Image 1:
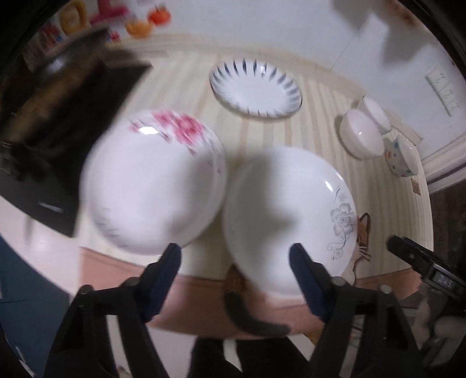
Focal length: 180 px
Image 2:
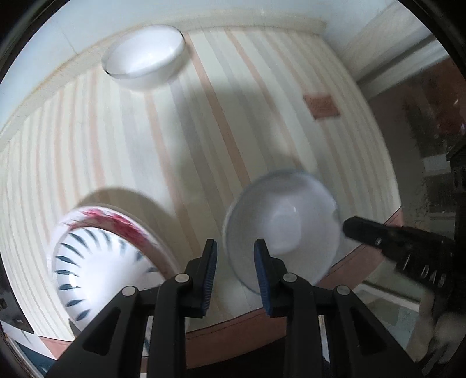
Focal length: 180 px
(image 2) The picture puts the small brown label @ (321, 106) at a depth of 10 inches.
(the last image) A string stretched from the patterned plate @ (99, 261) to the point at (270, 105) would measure 13 inches.
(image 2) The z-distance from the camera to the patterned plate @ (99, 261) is 7 inches.
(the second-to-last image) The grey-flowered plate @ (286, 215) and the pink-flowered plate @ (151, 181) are 8 inches apart.
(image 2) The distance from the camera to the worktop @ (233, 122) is 9 inches.
